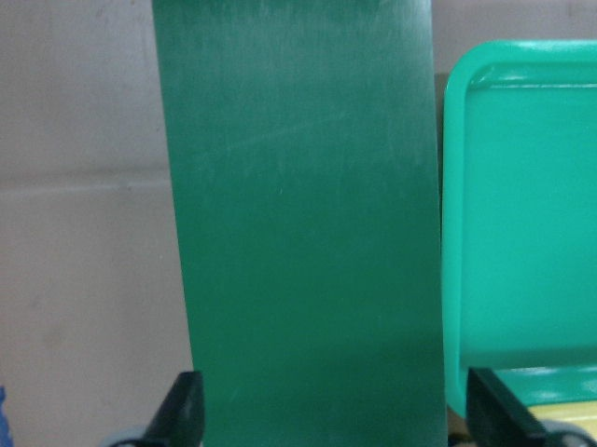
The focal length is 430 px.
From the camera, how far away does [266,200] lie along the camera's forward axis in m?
0.24

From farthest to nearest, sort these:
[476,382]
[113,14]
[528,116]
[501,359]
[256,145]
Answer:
[501,359]
[528,116]
[113,14]
[256,145]
[476,382]

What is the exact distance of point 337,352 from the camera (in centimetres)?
25.4

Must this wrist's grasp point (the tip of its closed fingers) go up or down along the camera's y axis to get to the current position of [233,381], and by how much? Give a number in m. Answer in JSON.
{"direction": "down", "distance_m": 0.033}

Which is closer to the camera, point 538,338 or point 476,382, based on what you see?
point 476,382

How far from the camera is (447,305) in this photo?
30.2 cm

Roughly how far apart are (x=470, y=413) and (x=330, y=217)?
0.416 ft

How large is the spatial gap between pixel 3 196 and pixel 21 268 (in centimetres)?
5.2

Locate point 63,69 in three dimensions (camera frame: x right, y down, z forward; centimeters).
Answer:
(-16.2, -10.3, 29.0)

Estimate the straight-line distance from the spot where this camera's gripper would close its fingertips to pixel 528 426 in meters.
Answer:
0.07

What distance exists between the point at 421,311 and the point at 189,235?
14.1cm

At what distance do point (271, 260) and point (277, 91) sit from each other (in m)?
0.09

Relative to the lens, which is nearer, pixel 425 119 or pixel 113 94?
pixel 425 119

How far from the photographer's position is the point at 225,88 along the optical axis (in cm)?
22.9

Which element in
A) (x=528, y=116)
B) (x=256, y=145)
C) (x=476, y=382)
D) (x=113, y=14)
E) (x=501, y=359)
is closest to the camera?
(x=476, y=382)

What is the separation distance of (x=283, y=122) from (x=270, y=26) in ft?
0.16

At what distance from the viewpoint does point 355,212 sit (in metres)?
0.24

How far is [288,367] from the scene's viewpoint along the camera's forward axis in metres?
0.25

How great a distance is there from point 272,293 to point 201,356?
0.178 ft

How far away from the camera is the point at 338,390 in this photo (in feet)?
0.84

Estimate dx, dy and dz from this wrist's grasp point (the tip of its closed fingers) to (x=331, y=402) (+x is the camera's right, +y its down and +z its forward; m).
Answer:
(0.006, 0.049, 0.098)

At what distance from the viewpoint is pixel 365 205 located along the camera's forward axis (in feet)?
0.80

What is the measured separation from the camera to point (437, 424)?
26.5cm

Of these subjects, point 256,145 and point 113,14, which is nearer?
point 256,145

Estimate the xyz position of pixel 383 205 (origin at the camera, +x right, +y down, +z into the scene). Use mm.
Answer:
(45, -9, 245)

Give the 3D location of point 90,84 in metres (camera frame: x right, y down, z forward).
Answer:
(-0.145, -0.093, 0.293)

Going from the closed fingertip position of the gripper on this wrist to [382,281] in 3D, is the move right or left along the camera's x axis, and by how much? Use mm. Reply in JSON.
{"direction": "right", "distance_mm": 35}
